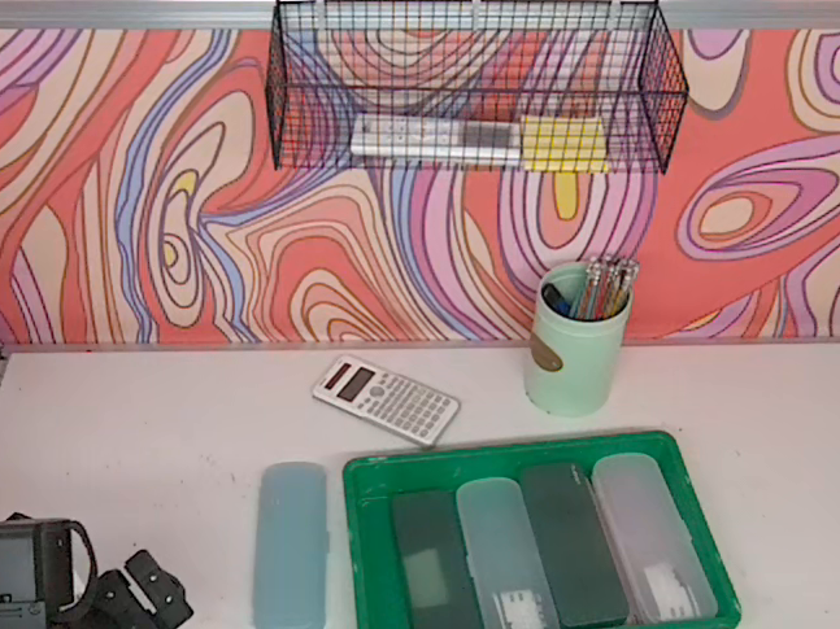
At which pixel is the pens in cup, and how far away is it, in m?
(606, 283), 1.062 m
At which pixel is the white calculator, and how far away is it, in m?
(413, 410), 1.150 m
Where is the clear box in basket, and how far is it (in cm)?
(386, 139), 83.2 cm
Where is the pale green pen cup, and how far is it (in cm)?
(574, 366), 109.9 cm
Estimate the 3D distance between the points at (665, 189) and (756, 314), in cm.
24.4
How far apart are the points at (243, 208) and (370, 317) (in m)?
0.220
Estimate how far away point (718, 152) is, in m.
1.050
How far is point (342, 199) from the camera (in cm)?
111.1
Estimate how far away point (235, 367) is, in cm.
125.9
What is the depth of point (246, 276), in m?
1.190
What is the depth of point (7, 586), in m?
0.606
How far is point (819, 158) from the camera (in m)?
1.071
